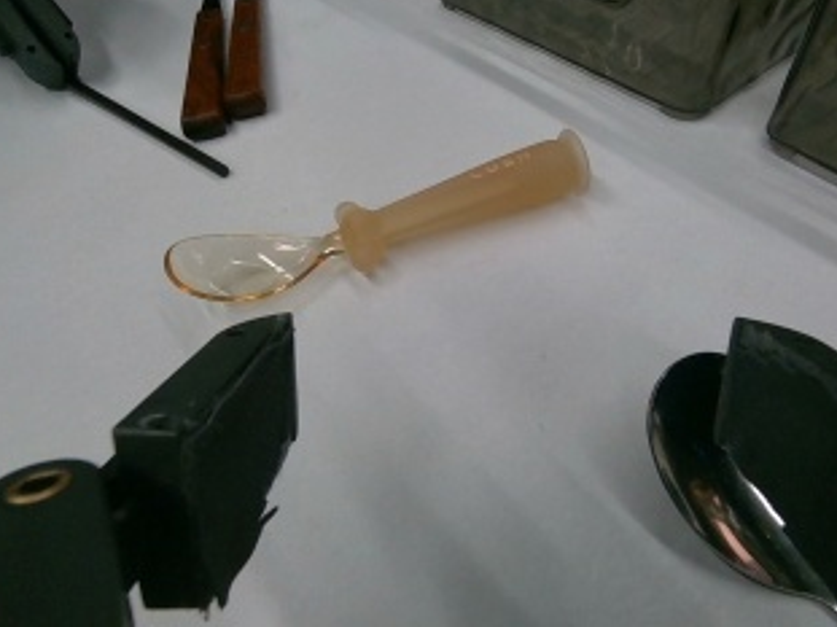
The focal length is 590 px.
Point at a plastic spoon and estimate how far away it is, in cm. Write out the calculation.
Position in the image: (224, 267)
Edge pixels: (175, 285), (589, 166)
Apparent span = sqrt((589 - 175)^2 + (285 - 166)^2) = 431 px
Real span: about 13.4 cm
Distance from the camera = focal length * real span / apparent span = 590 * 13.4 / 431 = 18.3 cm
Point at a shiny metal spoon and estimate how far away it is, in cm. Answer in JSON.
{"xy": [728, 512], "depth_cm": 11.0}
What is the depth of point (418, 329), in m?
0.163
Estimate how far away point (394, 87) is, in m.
0.242
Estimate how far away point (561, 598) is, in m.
0.118
